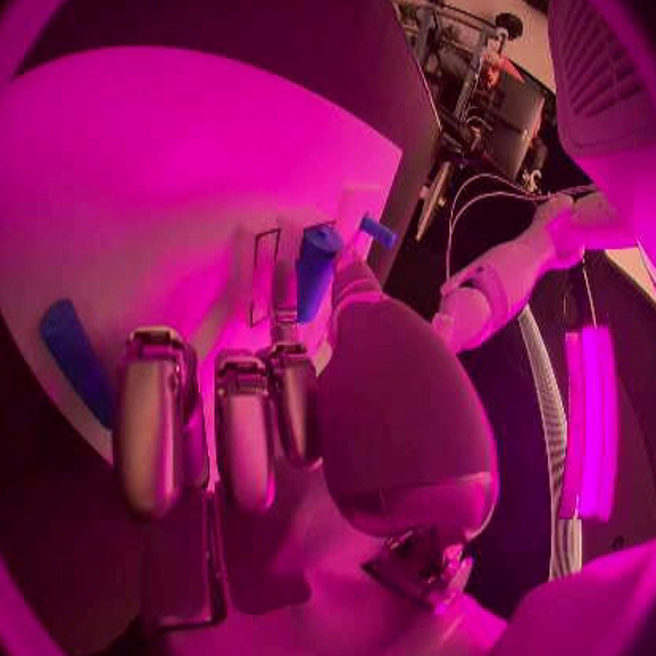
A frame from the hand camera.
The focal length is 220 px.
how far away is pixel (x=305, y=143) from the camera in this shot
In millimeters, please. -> 118 millimetres.
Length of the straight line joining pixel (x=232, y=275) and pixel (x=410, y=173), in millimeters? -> 407 millimetres.
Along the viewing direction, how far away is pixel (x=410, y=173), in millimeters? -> 374 millimetres.
